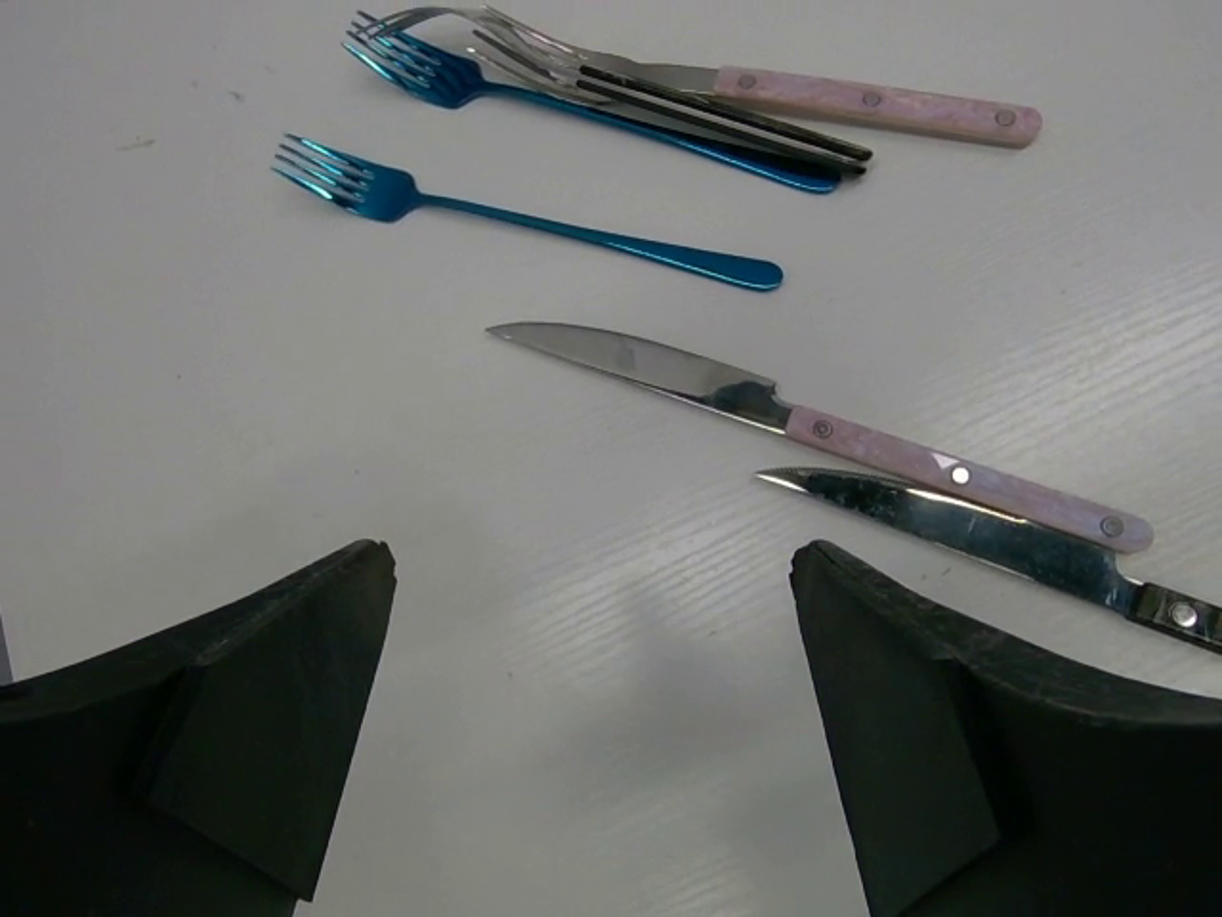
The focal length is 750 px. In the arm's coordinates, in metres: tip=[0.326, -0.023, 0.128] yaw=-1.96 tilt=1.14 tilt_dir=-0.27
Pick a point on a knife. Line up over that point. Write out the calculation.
Knife: at (707, 383)
Where the gripper would land: (682, 591)
Gap right in the picture ≈ 0.012 m
Gap up in the picture ≈ 0.074 m
Picture right, in the arm's axes = (cos(yaw), sin(yaw)) = (cos(-1.96), sin(-1.96)) = (-0.379, -0.925)
Picture up, in the arm's axes = (-sin(yaw), cos(yaw)) = (0.925, -0.379)
Move = gap right · picture right + gap up · picture up = 0.012 · (-0.379, -0.925) + 0.074 · (0.925, -0.379) = (0.064, -0.039) m
New position = tip + move = (0.326, -0.023) + (0.064, -0.039) = (0.390, -0.062) m
Distance to move = √(0.064² + (-0.039)²) = 0.075 m
Lined up already (within 0.02 m)? 0.075 ≥ 0.02, so no
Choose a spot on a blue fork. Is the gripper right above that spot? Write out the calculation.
Blue fork: at (375, 191)
Where the gripper would land: (682, 591)
Gap right in the picture ≈ -0.123 m
Gap up in the picture ≈ 0.168 m
Picture right, in the arm's axes = (cos(yaw), sin(yaw)) = (cos(-1.96), sin(-1.96)) = (-0.379, -0.925)
Picture up, in the arm's axes = (-sin(yaw), cos(yaw)) = (0.925, -0.379)
Move = gap right · picture right + gap up · picture up = -0.123 · (-0.379, -0.925) + 0.168 · (0.925, -0.379) = (0.202, 0.050) m
New position = tip + move = (0.326, -0.023) + (0.202, 0.050) = (0.528, 0.027) m
Distance to move = √(0.202² + 0.050²) = 0.208 m
Lined up (within 0.02 m)? 0.208 ≥ 0.02, so no
